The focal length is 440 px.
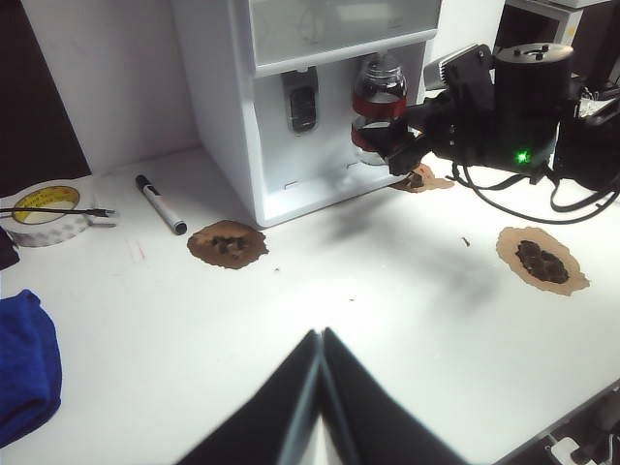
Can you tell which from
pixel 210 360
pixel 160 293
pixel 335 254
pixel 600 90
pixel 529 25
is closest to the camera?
pixel 210 360

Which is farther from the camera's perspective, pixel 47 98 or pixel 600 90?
pixel 600 90

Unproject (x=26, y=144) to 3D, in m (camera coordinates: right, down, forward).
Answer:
(-0.427, -0.131, 0.645)

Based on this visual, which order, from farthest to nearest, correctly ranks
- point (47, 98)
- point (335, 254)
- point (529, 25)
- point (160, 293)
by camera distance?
point (529, 25) > point (47, 98) > point (335, 254) > point (160, 293)

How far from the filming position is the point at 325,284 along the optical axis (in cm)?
51.5

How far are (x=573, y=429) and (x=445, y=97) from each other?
94.2cm

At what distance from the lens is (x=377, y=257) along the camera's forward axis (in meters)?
0.545

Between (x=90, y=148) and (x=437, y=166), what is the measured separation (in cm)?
54.2

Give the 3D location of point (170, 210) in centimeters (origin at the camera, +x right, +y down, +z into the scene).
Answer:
(-20.3, -3.3, 60.6)

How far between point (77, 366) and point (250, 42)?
364 millimetres

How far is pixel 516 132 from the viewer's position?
381 millimetres

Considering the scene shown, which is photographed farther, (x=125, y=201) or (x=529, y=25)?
(x=529, y=25)

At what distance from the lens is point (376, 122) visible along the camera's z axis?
1.698ft

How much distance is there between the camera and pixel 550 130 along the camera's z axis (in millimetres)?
365

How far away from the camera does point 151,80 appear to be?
26.20 inches

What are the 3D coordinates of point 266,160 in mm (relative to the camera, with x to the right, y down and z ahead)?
(-68, -97, 576)

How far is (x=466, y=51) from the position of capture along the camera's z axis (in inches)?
16.06

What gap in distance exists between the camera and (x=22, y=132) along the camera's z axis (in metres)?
0.632

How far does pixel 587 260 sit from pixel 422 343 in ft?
0.806

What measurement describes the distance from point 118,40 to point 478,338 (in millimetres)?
604

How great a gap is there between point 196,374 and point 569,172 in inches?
15.24

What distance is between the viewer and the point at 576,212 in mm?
600

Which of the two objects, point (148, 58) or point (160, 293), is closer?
point (160, 293)
